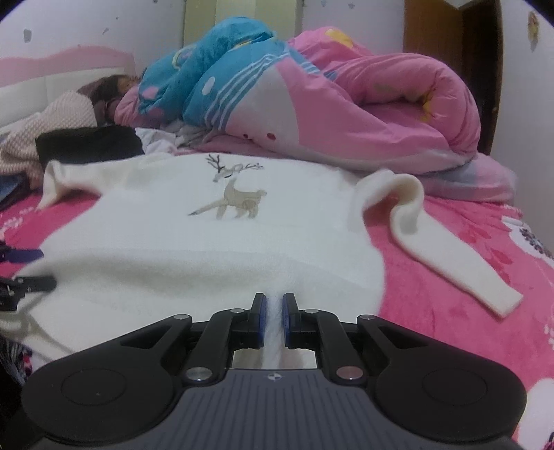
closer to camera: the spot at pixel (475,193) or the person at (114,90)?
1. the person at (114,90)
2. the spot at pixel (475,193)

2. the spot at pixel (475,193)

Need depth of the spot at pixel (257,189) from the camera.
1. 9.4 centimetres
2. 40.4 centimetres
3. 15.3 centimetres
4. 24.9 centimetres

2. 40.4 centimetres

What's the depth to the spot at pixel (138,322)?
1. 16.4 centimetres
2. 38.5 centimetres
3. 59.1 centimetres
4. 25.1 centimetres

1. 16.4 centimetres

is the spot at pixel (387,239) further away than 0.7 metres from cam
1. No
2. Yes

1. No

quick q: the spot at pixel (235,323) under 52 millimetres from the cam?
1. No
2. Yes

1. No

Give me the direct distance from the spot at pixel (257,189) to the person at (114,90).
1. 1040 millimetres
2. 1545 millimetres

1. 1040 millimetres

